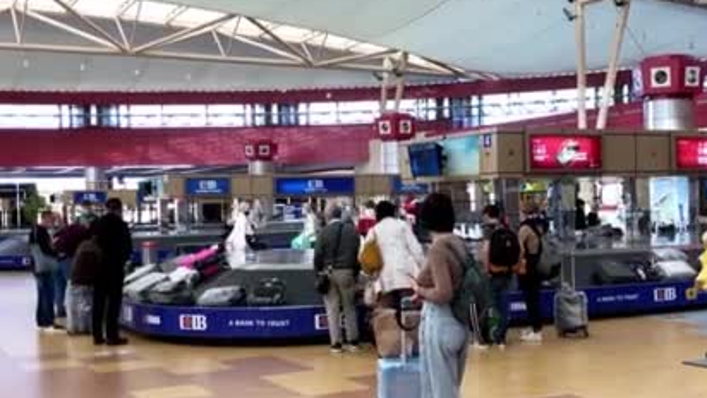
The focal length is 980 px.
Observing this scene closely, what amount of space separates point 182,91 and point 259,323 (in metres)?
35.8

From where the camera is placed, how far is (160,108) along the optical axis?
46671 millimetres

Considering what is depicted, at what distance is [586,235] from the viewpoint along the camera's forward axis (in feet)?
49.3

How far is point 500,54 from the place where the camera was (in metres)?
38.0

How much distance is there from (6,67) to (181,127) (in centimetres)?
809

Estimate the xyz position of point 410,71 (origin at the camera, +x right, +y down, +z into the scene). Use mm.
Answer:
(2495, -5527, 42567)

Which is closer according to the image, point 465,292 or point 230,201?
point 465,292

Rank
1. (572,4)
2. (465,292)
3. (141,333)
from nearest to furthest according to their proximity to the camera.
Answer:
(465,292)
(141,333)
(572,4)

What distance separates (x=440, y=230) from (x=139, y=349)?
7.05 metres

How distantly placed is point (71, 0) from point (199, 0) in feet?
23.2

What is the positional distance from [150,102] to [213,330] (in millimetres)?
35541

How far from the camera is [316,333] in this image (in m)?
11.8

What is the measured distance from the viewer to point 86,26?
3688cm

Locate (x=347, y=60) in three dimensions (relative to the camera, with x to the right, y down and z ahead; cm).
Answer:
(-23, -561, 4013)

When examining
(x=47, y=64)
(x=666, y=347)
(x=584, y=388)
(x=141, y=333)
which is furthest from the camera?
(x=47, y=64)

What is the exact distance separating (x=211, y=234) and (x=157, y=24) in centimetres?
1278

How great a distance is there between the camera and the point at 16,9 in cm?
3271

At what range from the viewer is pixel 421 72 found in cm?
4291

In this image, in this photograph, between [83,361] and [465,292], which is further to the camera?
[83,361]

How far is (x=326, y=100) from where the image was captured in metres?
47.4

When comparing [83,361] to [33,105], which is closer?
[83,361]

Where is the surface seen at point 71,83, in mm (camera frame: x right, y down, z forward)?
(-12177, -4995, 43401)

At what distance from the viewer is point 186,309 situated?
12.2m
